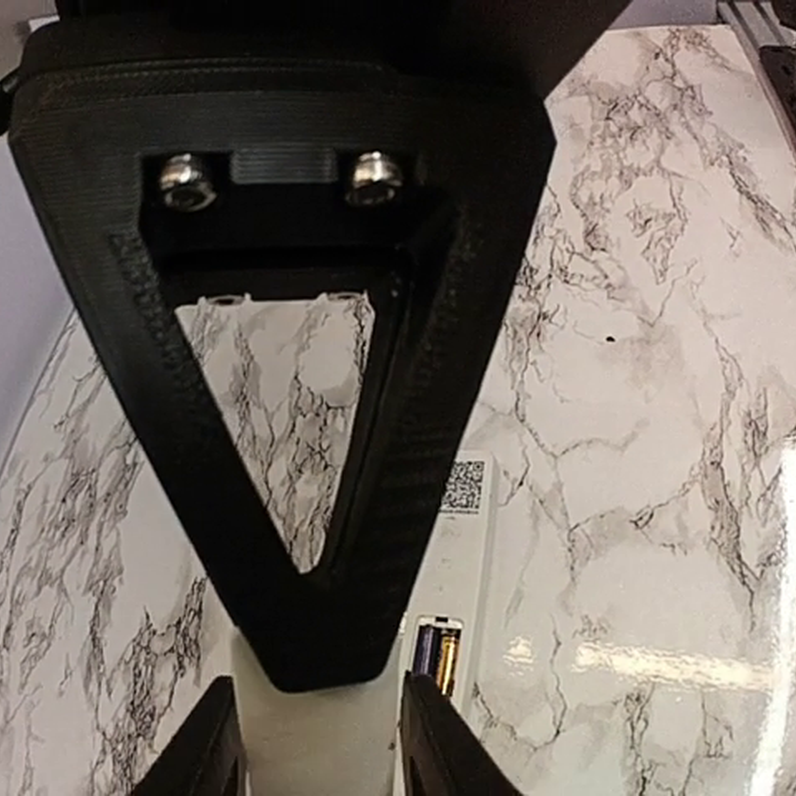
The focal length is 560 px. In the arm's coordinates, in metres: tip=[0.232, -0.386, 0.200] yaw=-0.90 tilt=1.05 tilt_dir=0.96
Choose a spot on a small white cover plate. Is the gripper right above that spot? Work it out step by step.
Small white cover plate: at (310, 750)
Spot straight below the gripper: (323, 700)
Error right in the image ≈ 0.005 m (measured in the arm's xy plane; from this camera angle, the point appears left of the landing spot)
Error up in the image ≈ -0.009 m
Image right, in the arm's axes = (cos(yaw), sin(yaw)) = (cos(-0.90), sin(-0.90)) = (0.622, -0.783)
Image up, in the arm's axes = (-sin(yaw), cos(yaw)) = (0.783, 0.622)
Move = error right × image right + error up × image up = 0.005 × (0.622, -0.783) + (-0.009) × (0.783, 0.622) = (-0.004, -0.010) m
New position = tip + move = (0.232, -0.386) + (-0.004, -0.010) = (0.228, -0.396) m
Distance to move = √((-0.004)² + (-0.010)²) = 0.011 m
Lined up (within 0.02 m)? 0.011 < 0.02, so yes
